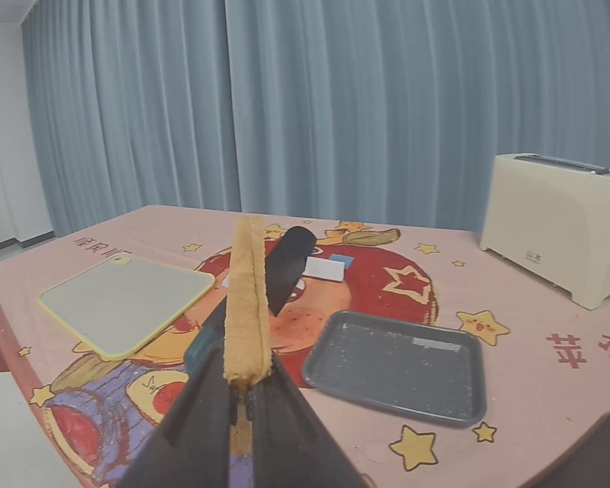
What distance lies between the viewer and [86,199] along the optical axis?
182.9cm

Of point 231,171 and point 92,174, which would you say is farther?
point 92,174

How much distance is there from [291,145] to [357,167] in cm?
28.5

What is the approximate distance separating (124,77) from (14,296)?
157.9 cm

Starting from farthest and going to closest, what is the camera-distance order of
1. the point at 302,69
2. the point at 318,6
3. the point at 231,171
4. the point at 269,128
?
the point at 231,171 → the point at 269,128 → the point at 302,69 → the point at 318,6

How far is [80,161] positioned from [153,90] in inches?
45.30

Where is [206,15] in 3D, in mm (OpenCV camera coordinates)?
(-404, -1045, 902)

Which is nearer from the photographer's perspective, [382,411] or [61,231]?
[382,411]

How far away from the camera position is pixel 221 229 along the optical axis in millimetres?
578

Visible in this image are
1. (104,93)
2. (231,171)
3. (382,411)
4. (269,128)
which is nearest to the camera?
(382,411)

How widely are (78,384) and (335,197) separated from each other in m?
1.01

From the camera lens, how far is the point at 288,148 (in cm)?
107.6

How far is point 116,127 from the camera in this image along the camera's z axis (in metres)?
1.39

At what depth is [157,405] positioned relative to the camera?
0.635 ft

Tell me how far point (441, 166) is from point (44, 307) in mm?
1131

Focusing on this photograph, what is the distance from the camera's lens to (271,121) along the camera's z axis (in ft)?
3.48

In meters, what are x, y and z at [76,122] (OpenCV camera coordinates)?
(-1.822, -0.962, 1.528)

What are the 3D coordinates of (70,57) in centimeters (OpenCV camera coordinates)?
(-183.0, -149.1, 129.8)

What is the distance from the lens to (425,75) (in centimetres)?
80.0

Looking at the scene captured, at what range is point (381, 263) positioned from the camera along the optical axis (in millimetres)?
425

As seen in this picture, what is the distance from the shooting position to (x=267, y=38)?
899 millimetres

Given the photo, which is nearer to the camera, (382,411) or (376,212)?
(382,411)

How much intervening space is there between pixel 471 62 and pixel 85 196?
2.73 meters
